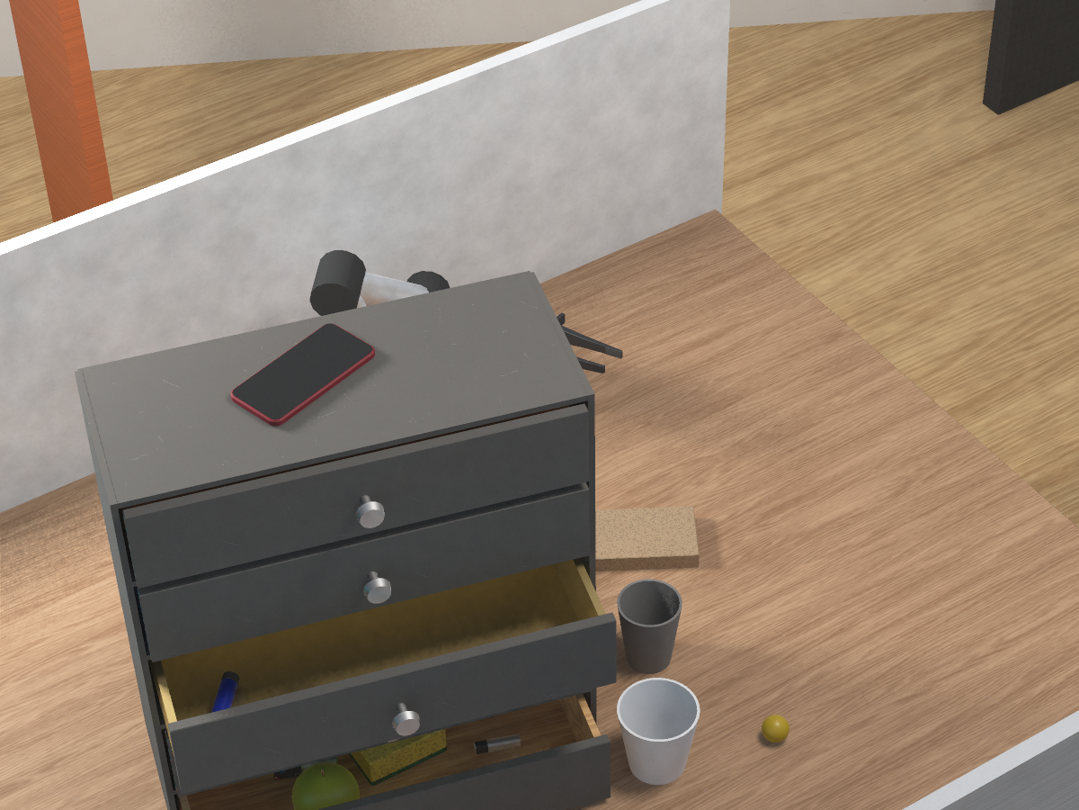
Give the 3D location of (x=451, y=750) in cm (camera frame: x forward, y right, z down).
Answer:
(268.7, -9.7, 38.3)

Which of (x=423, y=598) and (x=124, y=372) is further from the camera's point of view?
(x=423, y=598)

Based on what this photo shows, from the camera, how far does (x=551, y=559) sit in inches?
96.52

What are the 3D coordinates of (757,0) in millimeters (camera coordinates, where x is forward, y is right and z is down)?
(5265, 475, -880)

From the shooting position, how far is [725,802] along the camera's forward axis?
2.638m

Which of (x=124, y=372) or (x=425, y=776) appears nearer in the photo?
(x=124, y=372)

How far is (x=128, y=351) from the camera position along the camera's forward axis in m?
2.952

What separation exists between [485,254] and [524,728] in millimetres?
750

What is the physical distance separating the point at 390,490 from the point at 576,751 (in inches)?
16.48

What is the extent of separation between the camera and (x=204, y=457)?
2280 millimetres

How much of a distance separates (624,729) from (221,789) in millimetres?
449

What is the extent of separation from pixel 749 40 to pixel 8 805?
307.1 centimetres

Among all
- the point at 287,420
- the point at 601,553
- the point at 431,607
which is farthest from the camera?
the point at 601,553

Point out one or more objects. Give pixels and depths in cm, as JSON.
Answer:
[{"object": "ball", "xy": [775, 728], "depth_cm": 267.7}, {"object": "cup", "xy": [649, 624], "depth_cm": 279.4}]

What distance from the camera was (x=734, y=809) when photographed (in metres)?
2.630

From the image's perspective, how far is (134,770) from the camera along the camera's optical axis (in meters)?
2.686

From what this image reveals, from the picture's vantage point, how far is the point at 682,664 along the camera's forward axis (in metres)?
2.785

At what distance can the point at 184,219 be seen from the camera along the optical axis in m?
2.881
